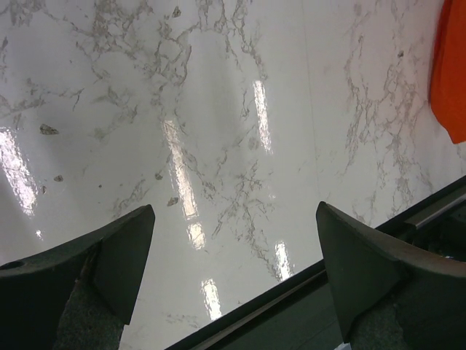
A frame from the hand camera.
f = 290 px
Input: what is distance of the orange fabric @ (x=448, y=68) to the camera
Output: About 39.7 centimetres.
Input: How much do the fingers need to go left or right to get in line with the orange fabric @ (x=448, y=68)?
Output: For the orange fabric @ (x=448, y=68): 30.1 centimetres to the right.
